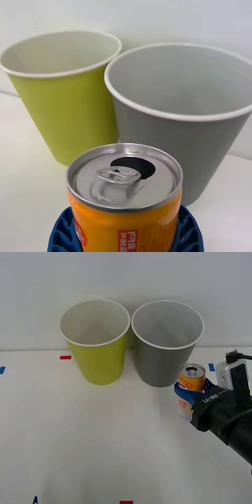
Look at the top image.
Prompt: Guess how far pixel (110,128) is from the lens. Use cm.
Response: 41.5 centimetres

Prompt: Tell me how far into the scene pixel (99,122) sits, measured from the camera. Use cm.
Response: 37.8 centimetres

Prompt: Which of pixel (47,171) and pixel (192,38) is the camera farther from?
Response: pixel (47,171)

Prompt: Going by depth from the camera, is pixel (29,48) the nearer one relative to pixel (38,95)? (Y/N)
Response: N

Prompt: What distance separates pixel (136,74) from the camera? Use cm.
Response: 34.3 centimetres

